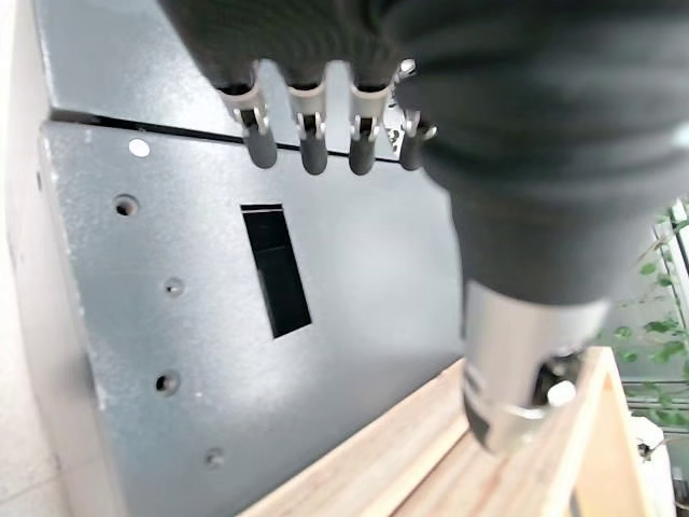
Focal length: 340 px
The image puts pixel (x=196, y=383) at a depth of 195 millimeters.
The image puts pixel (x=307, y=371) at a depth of 251 millimeters.
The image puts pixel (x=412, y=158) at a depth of 159 millimeters.
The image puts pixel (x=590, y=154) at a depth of 48 millimeters.
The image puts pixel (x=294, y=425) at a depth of 234 millimeters.
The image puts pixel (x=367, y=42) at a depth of 69 millimeters.
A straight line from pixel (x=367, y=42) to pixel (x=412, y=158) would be 94 millimeters long.
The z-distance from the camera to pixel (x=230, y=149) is 242 millimeters.
